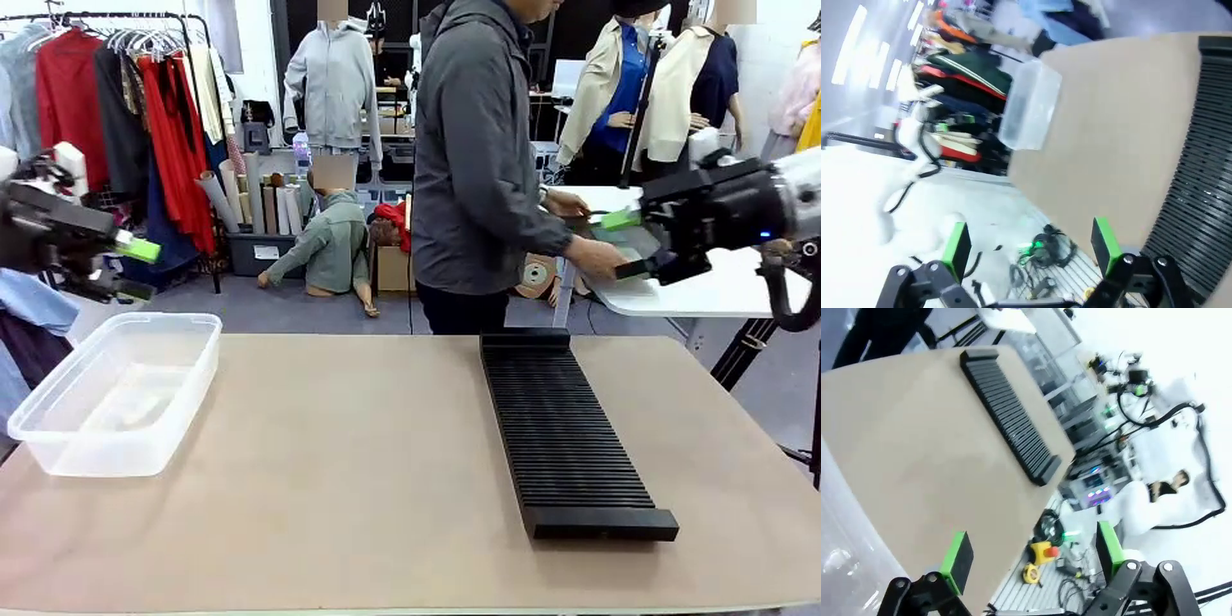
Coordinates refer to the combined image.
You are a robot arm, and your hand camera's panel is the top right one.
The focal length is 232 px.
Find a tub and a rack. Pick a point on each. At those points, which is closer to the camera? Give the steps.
Tub: at (1029, 113), depth ≈ 75.3 cm
Rack: at (1199, 187), depth ≈ 32.2 cm
Comparison: 32.2 < 75.3
Closer to the camera: rack
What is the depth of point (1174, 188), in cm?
36.9
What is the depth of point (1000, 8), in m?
5.28
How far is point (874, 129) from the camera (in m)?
5.10
